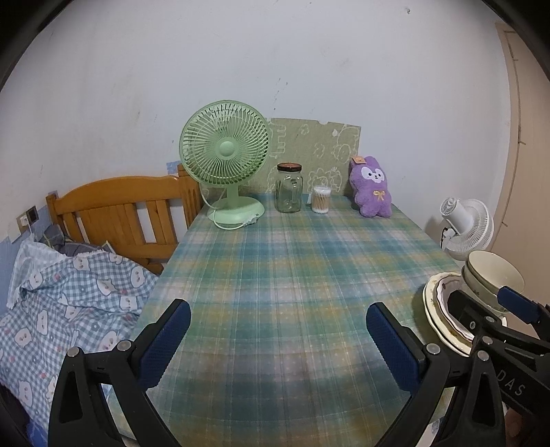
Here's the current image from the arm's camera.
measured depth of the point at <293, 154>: 67 centimetres.
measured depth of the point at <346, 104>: 58 centimetres.
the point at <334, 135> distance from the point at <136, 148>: 72 centimetres.
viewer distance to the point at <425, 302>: 27 centimetres.
